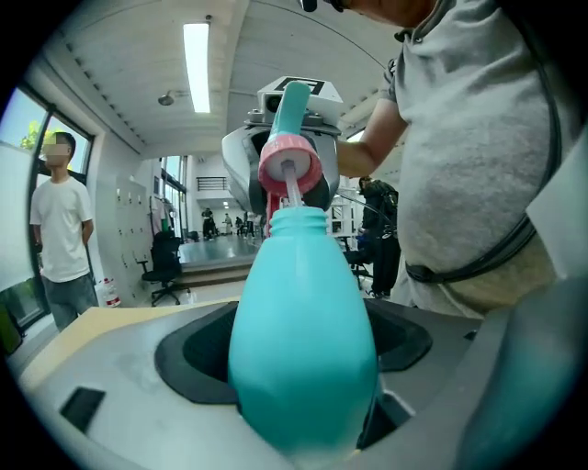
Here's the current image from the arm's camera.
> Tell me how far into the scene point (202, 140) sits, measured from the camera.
224.7cm
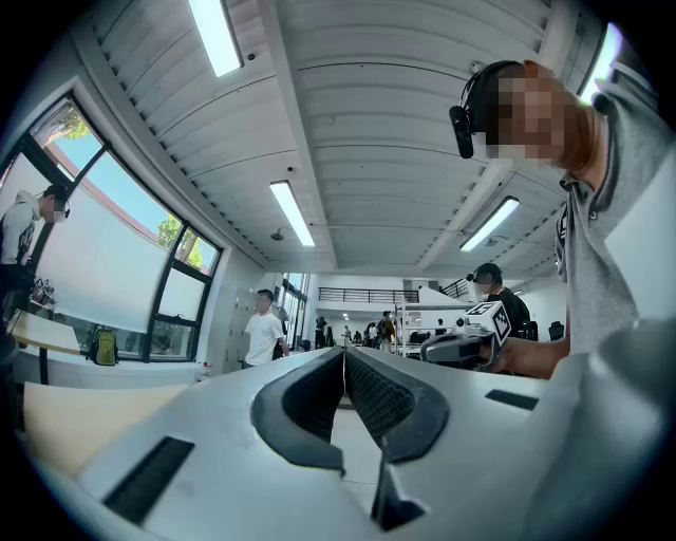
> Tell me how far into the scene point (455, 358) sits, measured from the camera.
19.4cm
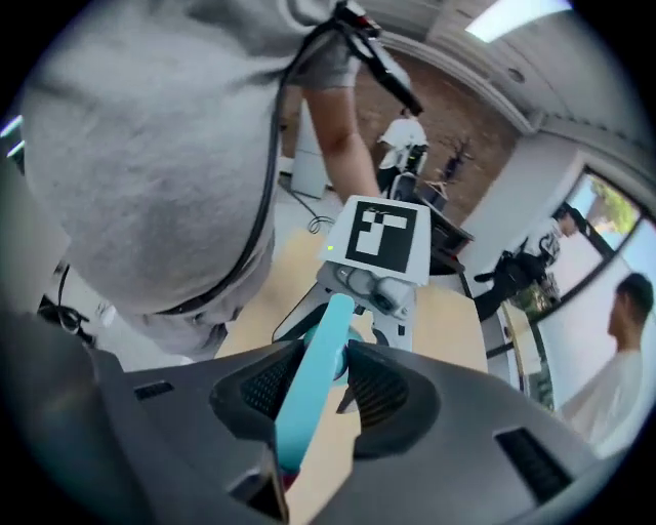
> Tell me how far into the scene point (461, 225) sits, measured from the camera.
239.1cm
